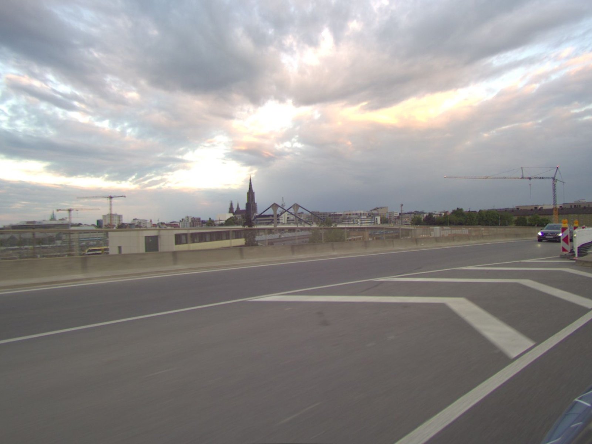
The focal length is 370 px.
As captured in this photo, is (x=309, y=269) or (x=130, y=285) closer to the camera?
(x=130, y=285)

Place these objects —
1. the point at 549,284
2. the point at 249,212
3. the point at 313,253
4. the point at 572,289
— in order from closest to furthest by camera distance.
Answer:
the point at 572,289 < the point at 549,284 < the point at 313,253 < the point at 249,212

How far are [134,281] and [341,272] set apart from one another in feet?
18.2

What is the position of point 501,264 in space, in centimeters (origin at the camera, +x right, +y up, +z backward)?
(718, -142, -1297)

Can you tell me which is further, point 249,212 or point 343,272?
point 249,212

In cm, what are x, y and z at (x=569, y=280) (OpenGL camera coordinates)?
(705, -144, -957)

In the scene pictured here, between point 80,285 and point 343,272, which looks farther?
point 343,272

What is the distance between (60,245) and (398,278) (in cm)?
1021

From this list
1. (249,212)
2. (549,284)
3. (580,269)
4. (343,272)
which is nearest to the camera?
(549,284)

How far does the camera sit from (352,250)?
1696 cm

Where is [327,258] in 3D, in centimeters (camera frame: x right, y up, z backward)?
(124, -138, -1452)

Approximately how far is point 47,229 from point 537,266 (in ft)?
51.4

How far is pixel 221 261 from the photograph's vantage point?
1216 centimetres

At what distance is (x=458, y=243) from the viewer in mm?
24103

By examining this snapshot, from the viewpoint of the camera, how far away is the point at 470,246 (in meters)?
21.7

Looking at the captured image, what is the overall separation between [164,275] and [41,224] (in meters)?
4.61

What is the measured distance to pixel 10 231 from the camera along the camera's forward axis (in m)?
10.6

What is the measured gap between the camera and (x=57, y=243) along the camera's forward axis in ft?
37.2

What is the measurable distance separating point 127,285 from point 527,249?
1957cm

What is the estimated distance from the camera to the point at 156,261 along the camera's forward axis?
10688 millimetres

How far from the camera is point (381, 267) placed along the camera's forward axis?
11983 mm

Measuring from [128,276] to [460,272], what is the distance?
9.36 m

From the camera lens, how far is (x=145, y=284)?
28.1ft
